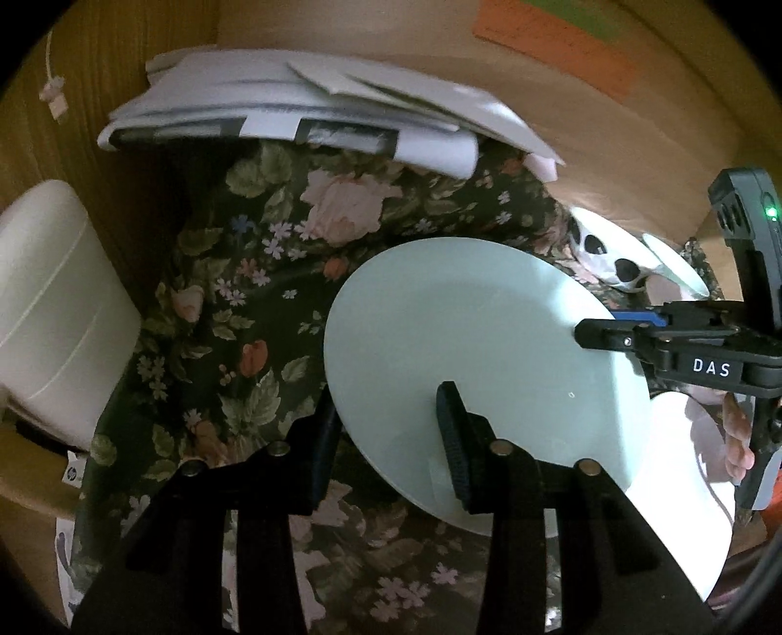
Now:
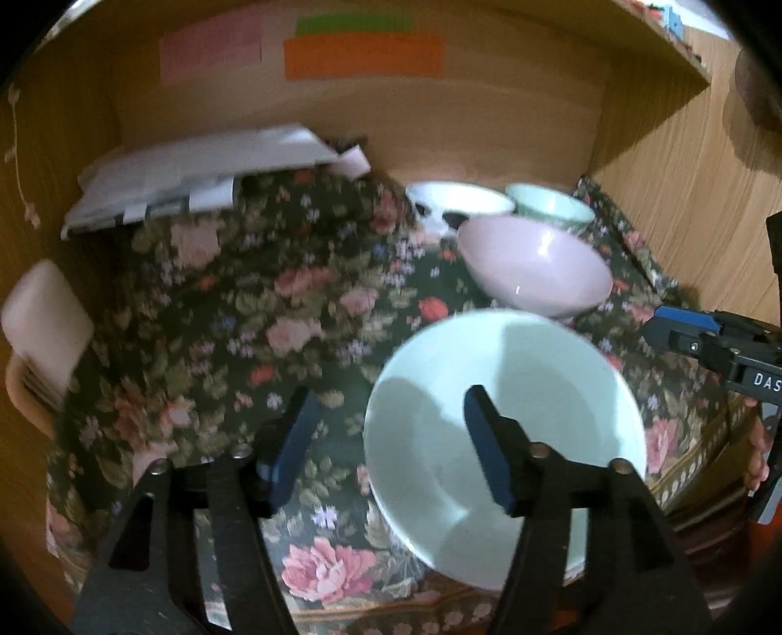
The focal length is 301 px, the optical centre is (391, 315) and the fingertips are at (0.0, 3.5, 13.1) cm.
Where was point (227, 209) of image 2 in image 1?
[426, 173]
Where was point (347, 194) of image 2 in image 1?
[538, 203]
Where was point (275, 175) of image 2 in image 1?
[485, 152]
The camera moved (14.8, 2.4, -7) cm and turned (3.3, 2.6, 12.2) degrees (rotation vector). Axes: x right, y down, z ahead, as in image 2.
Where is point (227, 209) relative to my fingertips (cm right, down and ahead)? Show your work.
In image 1: (426, 173)
Lens distortion: too large to triangulate
Depth ≈ 25.0 cm
Right of the camera ≈ -16.1 cm
Down from the camera ≈ -10.3 cm
From the fingertips = (right, down, depth) − fingertips = (-16.1, -10.3, 25.0) − (0.0, 3.5, 13.1) = (-16.1, -13.8, 11.9) cm
Between the fingers? no
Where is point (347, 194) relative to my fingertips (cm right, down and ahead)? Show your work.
In image 1: (538, 203)
Lens distortion: too large to triangulate
Depth ≈ 31.5 cm
Right of the camera ≈ -4.9 cm
Down from the camera ≈ -13.6 cm
From the fingertips = (right, down, depth) − fingertips = (-4.9, -13.6, 31.5) − (0.0, 3.5, 13.1) = (-4.9, -17.1, 18.4) cm
Between the fingers? no
